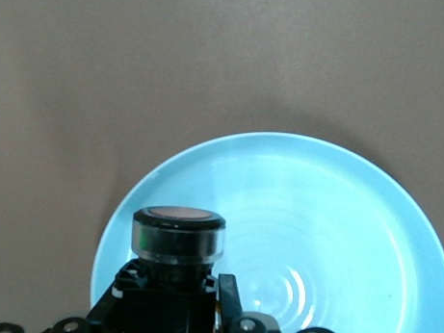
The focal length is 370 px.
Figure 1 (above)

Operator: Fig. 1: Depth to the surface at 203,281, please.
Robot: Around 14.1 cm
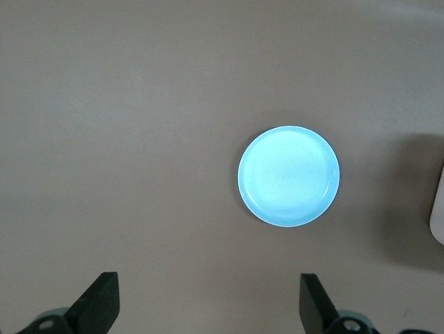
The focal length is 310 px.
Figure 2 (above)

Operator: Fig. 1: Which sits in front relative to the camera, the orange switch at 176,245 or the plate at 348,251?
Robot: The orange switch
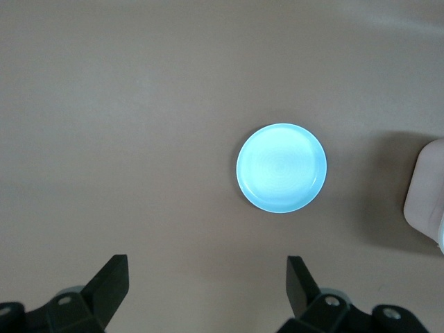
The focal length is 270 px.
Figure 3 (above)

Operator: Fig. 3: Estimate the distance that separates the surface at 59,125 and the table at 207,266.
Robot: Around 43.3 cm
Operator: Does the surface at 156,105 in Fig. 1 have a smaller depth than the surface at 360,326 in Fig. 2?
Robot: No
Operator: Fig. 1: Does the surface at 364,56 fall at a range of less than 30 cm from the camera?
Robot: Yes
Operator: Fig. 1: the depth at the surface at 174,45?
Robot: Around 19.8 cm
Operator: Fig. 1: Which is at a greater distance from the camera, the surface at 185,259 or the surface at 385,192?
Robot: The surface at 385,192
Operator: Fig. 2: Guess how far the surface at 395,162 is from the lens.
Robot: Around 56.5 cm
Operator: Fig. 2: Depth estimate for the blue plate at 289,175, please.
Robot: Around 56.9 cm
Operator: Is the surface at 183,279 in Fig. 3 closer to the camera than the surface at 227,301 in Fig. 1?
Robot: No
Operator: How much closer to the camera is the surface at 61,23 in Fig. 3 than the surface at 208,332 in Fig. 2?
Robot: 9.1 cm
